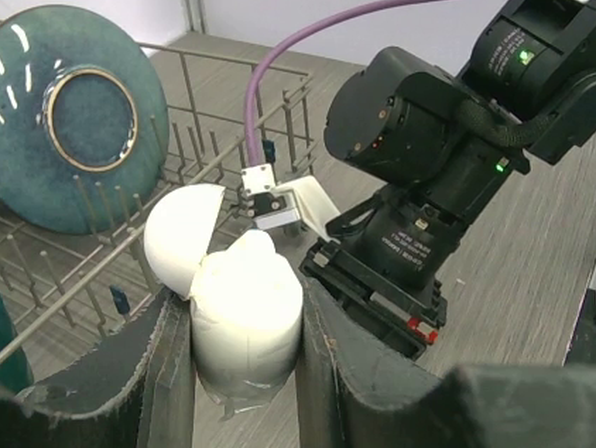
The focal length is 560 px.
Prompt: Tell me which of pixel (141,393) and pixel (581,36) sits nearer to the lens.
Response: Pixel (141,393)

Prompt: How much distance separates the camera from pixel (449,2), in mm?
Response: 758 mm

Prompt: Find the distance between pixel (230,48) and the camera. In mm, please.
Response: 921 mm

